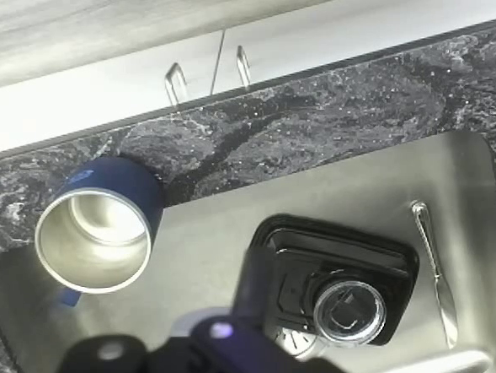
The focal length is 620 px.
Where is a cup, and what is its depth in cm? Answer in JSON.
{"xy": [98, 224], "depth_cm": 56.9}
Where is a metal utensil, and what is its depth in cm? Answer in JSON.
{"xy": [446, 305], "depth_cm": 83.1}
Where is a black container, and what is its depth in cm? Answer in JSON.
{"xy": [327, 253], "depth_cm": 73.8}
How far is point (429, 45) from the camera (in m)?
0.560
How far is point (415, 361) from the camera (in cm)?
86.4
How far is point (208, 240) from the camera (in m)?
0.758
